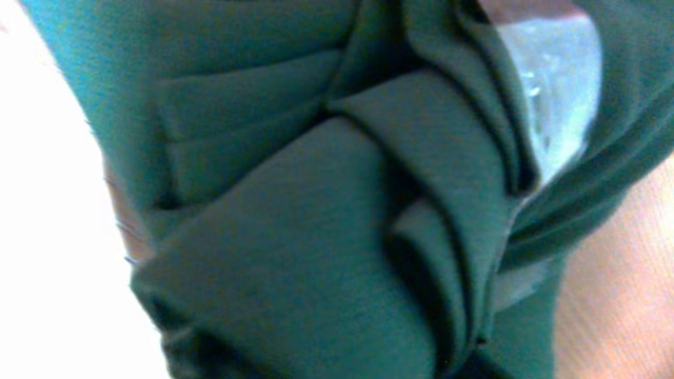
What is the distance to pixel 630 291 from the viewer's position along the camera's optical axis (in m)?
0.168

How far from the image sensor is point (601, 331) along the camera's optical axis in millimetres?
172

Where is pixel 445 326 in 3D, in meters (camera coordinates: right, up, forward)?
(0.021, -0.027, 0.067)

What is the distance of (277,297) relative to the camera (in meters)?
0.060

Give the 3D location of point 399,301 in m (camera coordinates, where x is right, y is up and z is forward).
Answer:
(0.012, -0.022, 0.066)

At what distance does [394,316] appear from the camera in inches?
2.57

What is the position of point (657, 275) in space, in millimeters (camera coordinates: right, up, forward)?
(165, -44, 175)

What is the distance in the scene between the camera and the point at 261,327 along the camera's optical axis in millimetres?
57

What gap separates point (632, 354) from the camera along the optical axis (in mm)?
190

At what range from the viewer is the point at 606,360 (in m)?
0.185

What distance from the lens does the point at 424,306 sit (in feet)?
0.224

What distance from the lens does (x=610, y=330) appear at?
0.175 m
